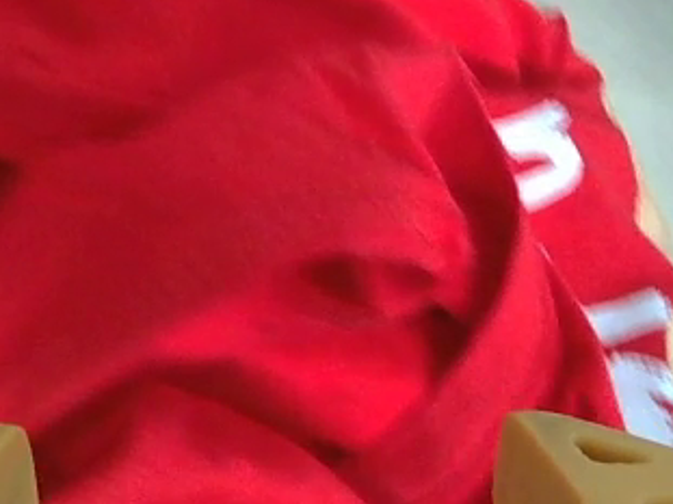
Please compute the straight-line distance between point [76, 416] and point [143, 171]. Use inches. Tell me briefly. distance from point [76, 416] to point [143, 171] is roughly 1.9 inches
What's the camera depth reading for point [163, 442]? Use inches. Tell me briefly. Relative to the camera, point [163, 442] sits at a depth of 6.5 inches.
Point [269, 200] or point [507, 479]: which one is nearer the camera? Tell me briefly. For point [269, 200] versus point [507, 479], closer to the camera is point [507, 479].
